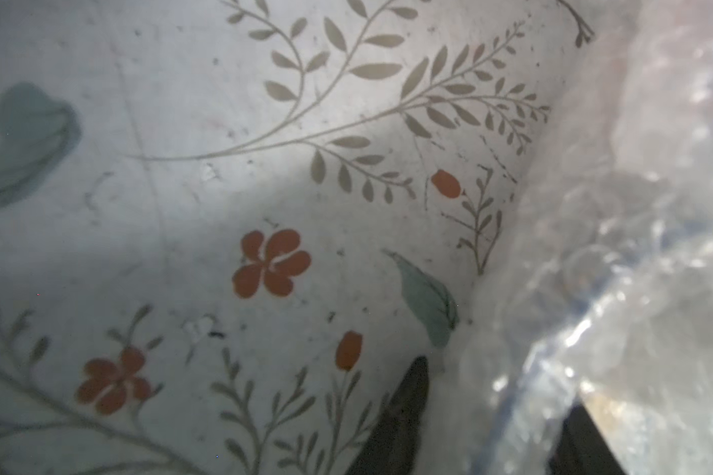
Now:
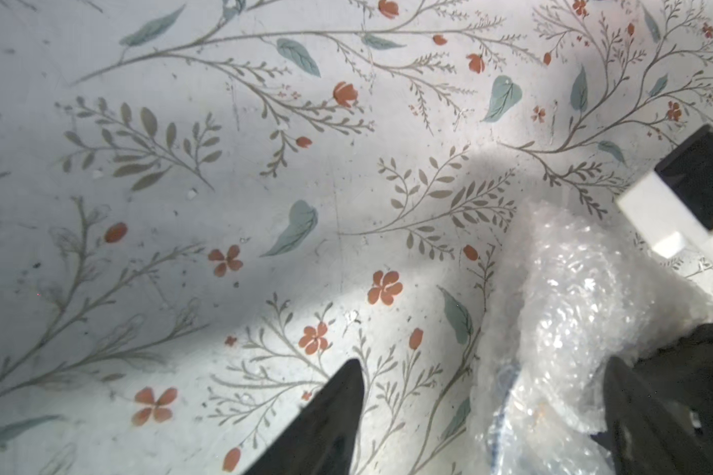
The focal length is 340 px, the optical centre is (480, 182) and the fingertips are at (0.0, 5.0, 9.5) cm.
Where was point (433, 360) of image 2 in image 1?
[387, 383]
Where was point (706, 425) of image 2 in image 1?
out of view
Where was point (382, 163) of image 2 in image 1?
[233, 1]
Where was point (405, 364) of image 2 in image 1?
[331, 398]
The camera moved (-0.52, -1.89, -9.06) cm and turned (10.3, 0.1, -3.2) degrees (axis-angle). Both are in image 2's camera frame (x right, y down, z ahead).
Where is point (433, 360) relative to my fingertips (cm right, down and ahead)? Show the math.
In image 1: (387, 383)
Lens distortion: small
Without the rotation = (387, 383) rotated by (-10.3, -0.1, 3.2) degrees = (359, 470)
Disparity in y = 470 - 360 = 110 px
Pixels from centre = 470 - 182 = 288 px
Depth = (focal length * move down - pixels from centre * move ahead) / disparity = (340 * (-1.89) - 288 * (-9.06)) / 110 = (-642.6 - (-2609.28)) / 110 = 1966.68 / 110 = 17.9 cm
Right of the camera ≈ -2.5 cm
Down from the camera ≈ 8.8 cm
Offset = (right, down, depth) - fingertips = (-2.5, 8.8, 17.9) - (0.0, 5.0, 9.5) = (-2.5, 3.8, 8.4) cm
If I closed now, would that point be between the fingertips? no
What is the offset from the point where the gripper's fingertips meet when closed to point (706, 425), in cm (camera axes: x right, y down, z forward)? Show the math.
In image 1: out of view, so can't triangulate
Depth ≈ 12.3 cm
Right of the camera ≈ 8.2 cm
Down from the camera ≈ 8.3 cm
Offset = (right, down, depth) - fingertips = (8.2, 8.3, 12.3) - (0.0, 5.0, 9.5) = (8.2, 3.3, 2.8) cm
If I closed now, would that point be between the fingertips? no
